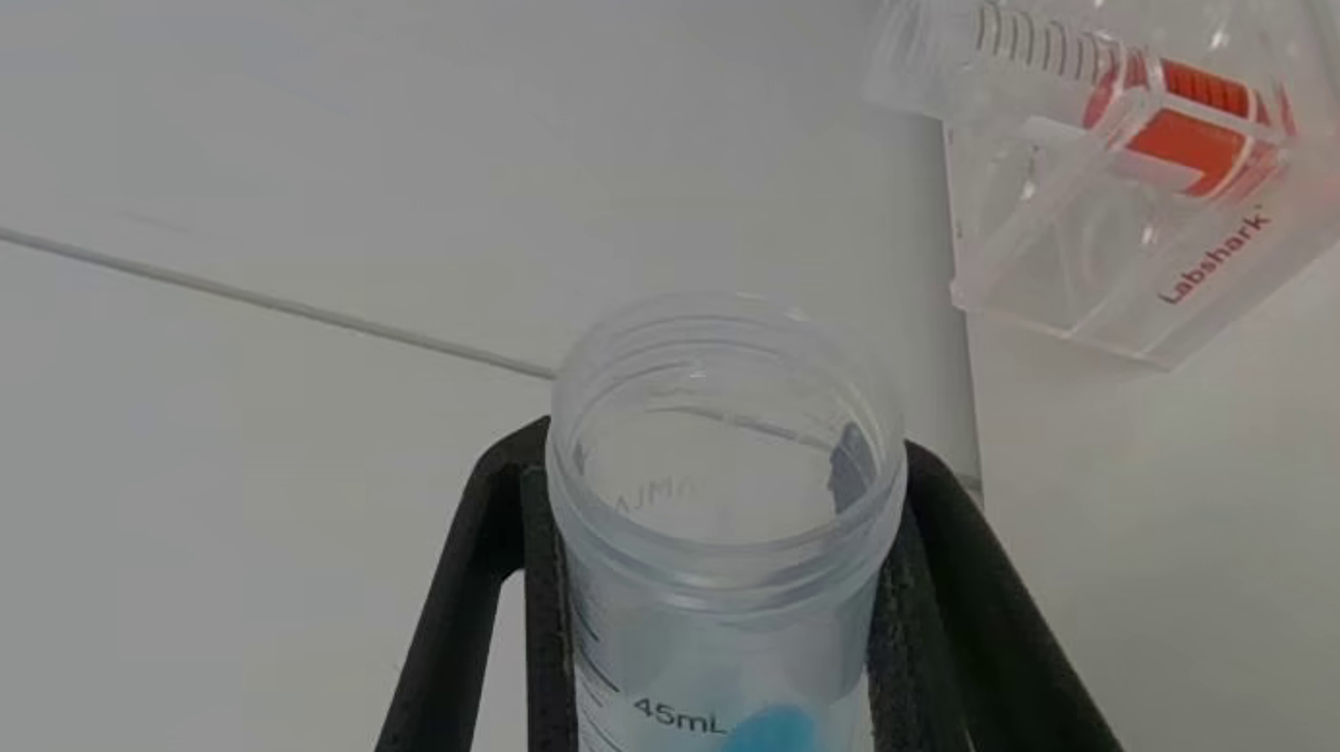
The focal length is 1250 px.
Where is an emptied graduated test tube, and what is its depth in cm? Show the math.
Location: (961, 51)
Edge pixels: (875, 33), (1274, 150)
Size in pixels = √((1274 − 875)² + (150 − 33)²) = 416 px
True size ≈ 10.2 cm
Distance from the camera = focal length × true size / size in pixels = 1250 × 10.2 / 416 = 30.6 cm
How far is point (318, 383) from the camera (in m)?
0.408
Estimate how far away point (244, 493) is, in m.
0.382
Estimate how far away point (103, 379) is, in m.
0.384
